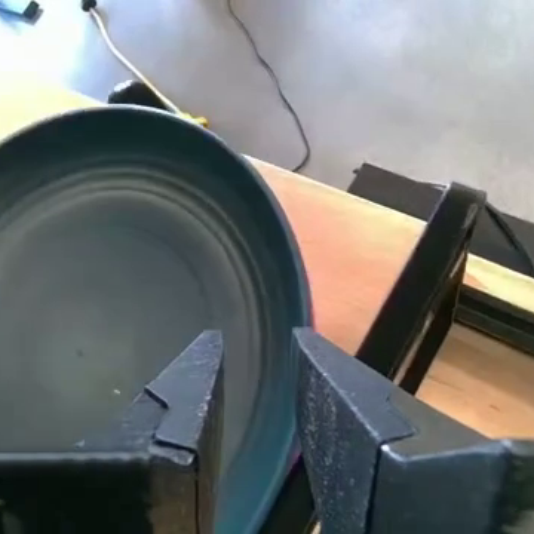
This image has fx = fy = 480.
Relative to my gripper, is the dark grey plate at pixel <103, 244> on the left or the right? Hmm, left.
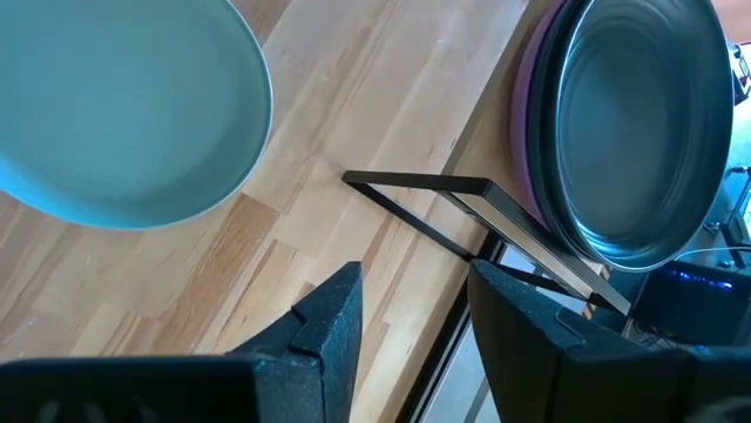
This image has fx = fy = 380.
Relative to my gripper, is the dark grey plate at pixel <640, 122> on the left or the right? Hmm, right.
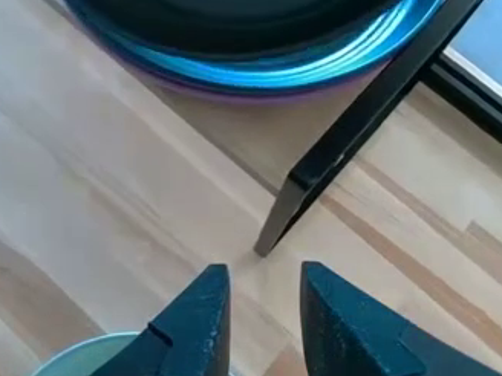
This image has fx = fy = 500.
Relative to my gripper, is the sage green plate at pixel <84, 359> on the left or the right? Hmm, left.
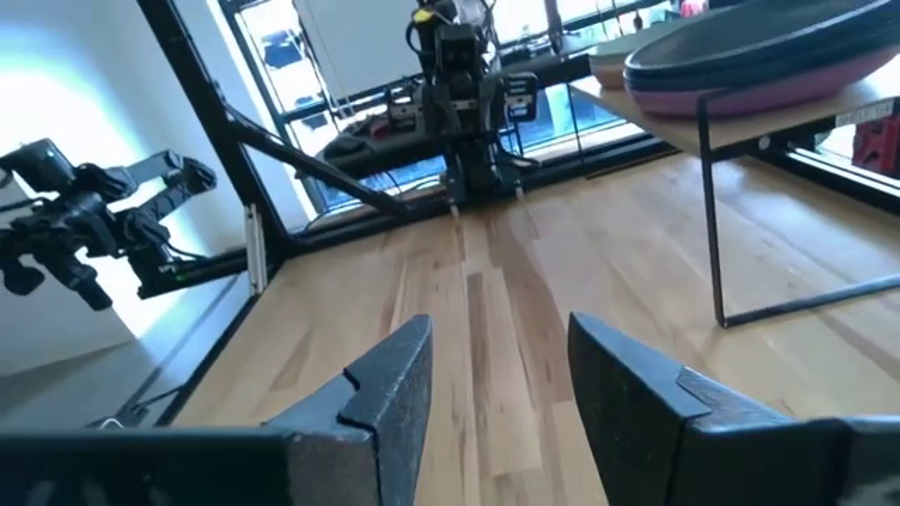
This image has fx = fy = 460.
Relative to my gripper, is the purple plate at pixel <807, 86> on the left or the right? Hmm, right.
